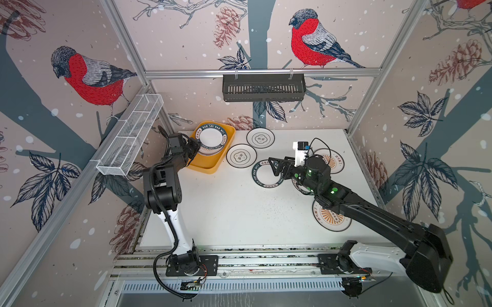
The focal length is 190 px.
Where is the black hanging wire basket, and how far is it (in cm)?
(292, 87), 95.4 cm
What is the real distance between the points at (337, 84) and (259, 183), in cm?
69.0
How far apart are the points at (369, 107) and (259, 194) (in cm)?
80.9
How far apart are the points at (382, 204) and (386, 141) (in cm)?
32.5
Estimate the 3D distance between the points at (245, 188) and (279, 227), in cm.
25.3
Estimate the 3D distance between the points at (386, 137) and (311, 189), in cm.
58.9
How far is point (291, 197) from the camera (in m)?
0.94
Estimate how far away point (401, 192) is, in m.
0.83
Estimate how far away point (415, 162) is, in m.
0.75
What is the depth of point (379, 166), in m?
0.98
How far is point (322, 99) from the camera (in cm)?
109.2
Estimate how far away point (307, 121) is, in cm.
122.3
